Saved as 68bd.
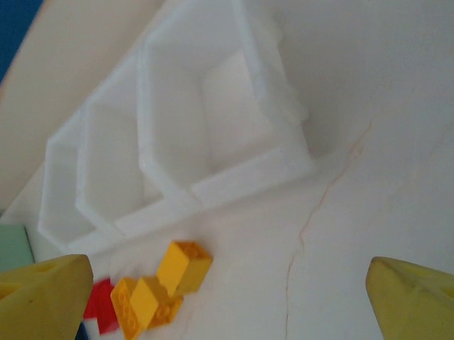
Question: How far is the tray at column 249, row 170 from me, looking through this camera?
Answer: 8.1 inches

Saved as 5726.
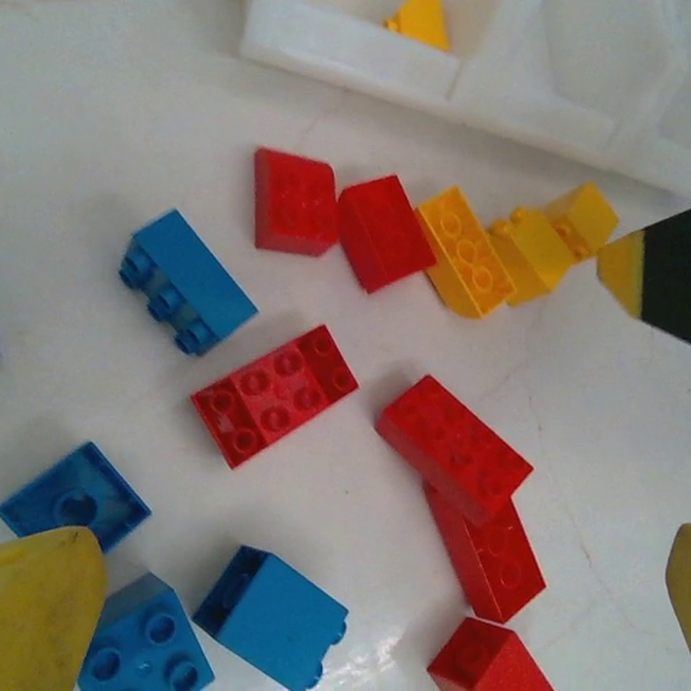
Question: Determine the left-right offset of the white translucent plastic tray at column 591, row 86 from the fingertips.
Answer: 5.3 inches to the right

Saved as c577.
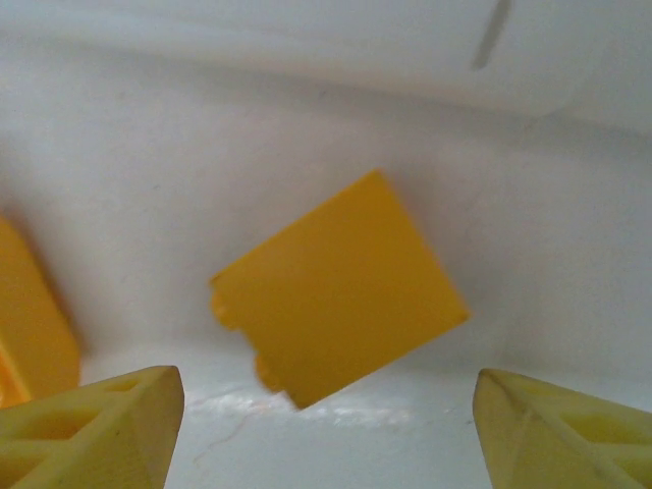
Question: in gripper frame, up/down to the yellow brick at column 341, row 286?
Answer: 1.3 inches up

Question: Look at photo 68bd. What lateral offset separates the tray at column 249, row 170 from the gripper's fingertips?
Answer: 0.6 inches to the right

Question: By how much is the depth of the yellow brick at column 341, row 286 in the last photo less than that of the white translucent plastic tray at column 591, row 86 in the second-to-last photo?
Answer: 11.4 inches

